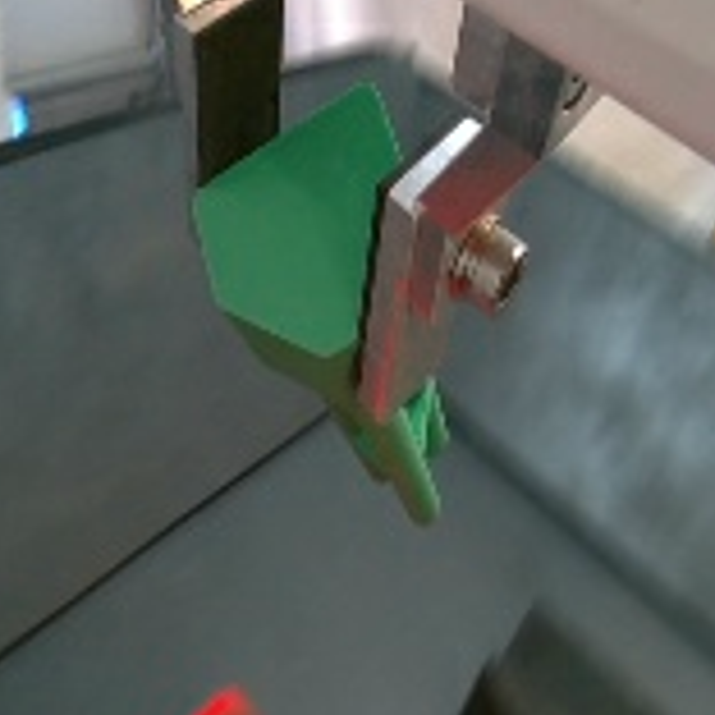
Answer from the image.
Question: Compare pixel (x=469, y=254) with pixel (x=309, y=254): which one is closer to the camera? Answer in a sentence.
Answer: The nearer one is pixel (x=469, y=254).

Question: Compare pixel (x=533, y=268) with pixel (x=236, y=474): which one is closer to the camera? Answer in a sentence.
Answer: The nearer one is pixel (x=236, y=474).

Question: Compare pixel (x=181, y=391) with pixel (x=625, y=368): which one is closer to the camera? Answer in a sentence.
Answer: The nearer one is pixel (x=181, y=391).

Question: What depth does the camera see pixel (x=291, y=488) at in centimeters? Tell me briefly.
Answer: Approximately 55.7 centimetres.

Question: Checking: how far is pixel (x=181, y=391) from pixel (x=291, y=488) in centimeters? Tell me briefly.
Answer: About 10.7 centimetres.

